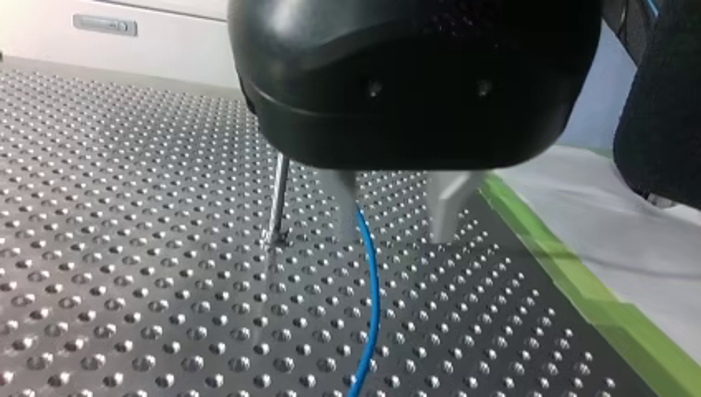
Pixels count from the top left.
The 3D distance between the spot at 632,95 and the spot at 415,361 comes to 60.9 cm.
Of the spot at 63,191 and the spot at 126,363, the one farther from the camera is the spot at 63,191.
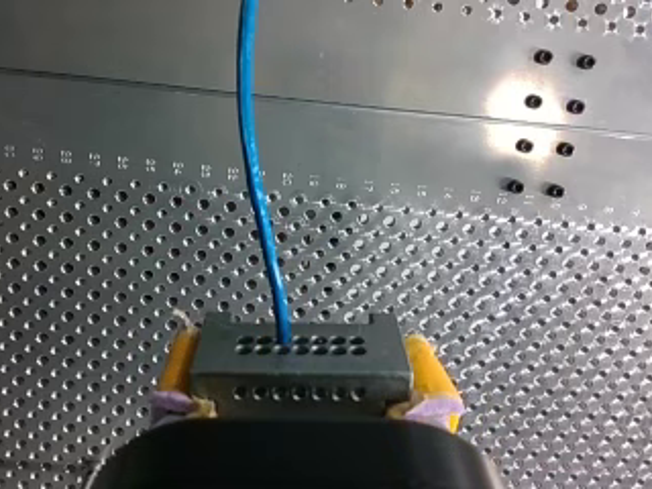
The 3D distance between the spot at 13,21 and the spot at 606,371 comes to 51.5 cm.
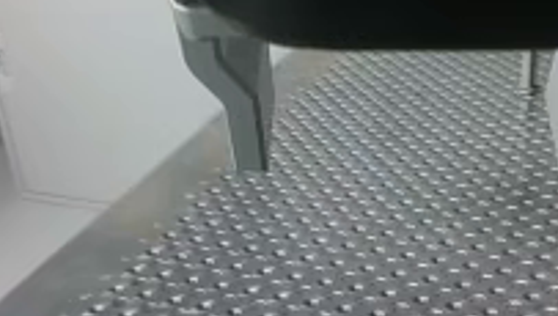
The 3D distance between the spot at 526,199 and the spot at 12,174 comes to 180.6 cm.
